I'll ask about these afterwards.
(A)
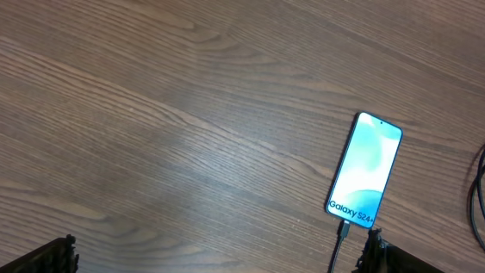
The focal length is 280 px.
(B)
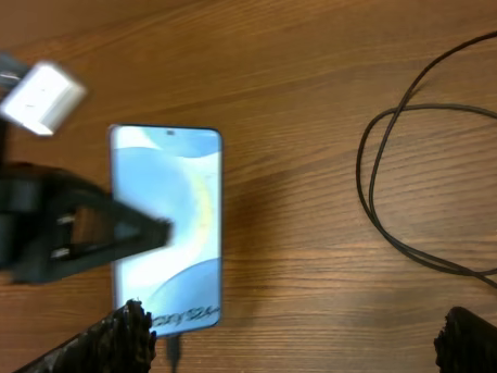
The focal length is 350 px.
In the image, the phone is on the left.
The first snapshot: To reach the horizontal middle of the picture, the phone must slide left.
